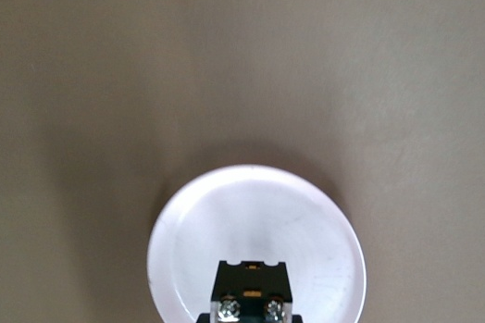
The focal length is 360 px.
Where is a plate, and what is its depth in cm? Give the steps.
Position in the image: (241, 213)
Edge pixels: (148, 251), (364, 261)
Size in the image = √((364 − 148)² + (261 − 251)²) = 216 px
Physical size ≈ 18.2 cm
Distance = focal length × physical size / size in the image = 360 × 18.2 / 216 = 30.3 cm
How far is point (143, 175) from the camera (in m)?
0.317
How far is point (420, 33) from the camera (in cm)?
26.1
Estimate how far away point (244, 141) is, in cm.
29.6
